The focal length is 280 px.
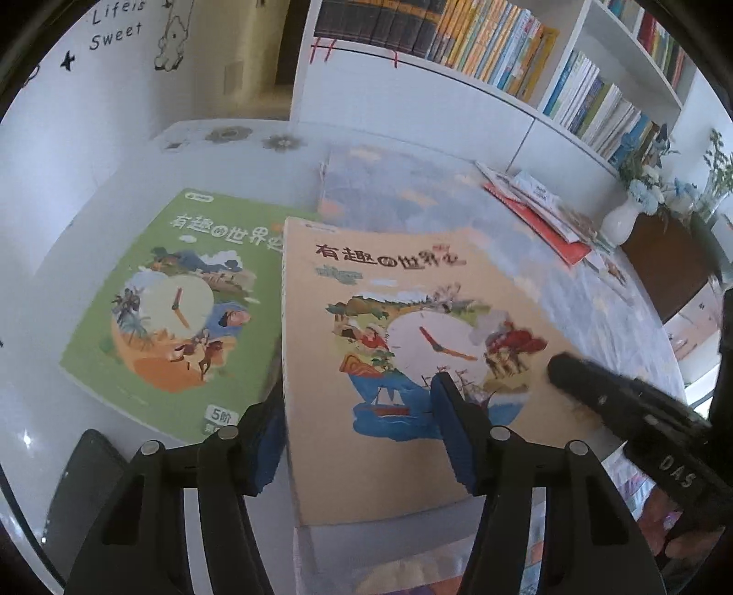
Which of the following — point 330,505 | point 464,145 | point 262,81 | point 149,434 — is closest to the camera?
point 330,505

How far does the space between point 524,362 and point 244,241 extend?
0.228 m

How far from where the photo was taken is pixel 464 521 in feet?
0.456

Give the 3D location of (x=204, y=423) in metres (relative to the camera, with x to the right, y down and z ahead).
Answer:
(-0.092, 0.068, 0.133)

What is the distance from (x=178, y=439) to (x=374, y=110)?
57.0 centimetres

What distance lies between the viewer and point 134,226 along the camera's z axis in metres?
0.230

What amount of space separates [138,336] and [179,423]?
7.1 cm

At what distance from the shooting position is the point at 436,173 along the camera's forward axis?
426 millimetres

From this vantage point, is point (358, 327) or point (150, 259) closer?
point (358, 327)

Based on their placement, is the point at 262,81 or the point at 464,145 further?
the point at 262,81

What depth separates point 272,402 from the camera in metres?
0.098

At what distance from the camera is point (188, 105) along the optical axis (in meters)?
1.368

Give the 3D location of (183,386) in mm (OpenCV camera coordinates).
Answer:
(-109, 50, 142)

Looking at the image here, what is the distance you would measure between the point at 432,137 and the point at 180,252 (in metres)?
0.517

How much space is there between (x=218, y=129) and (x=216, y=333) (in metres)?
0.449

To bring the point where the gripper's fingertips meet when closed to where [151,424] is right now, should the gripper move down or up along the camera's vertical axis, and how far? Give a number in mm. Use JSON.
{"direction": "down", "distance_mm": 37}

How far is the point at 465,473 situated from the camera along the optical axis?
0.070m

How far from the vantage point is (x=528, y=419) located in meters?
0.119

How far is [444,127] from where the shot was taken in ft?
1.547

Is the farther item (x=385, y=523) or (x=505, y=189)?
(x=505, y=189)

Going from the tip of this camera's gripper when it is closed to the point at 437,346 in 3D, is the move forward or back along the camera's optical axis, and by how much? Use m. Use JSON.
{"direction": "forward", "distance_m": 0.025}

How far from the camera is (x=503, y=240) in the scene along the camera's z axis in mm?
339

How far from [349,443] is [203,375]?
0.104 m

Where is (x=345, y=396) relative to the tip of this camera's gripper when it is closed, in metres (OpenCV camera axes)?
(-0.008, 0.005, -0.010)

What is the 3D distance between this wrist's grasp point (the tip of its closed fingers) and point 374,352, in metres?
0.018

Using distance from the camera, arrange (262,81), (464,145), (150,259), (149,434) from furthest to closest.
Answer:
(262,81) → (464,145) → (150,259) → (149,434)

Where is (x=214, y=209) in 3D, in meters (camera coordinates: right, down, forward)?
(-0.143, -0.092, 0.233)
